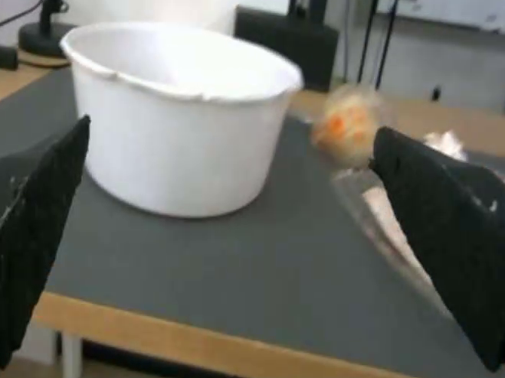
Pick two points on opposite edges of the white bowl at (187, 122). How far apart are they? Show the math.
Real size ≈ 17.6 cm
Opposite edges: (77, 105), (277, 136)
Size in the image = √((277 - 77)² + (136 - 105)²) = 202 px
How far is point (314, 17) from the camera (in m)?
0.930
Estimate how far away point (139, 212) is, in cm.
31.6
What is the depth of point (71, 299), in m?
0.239
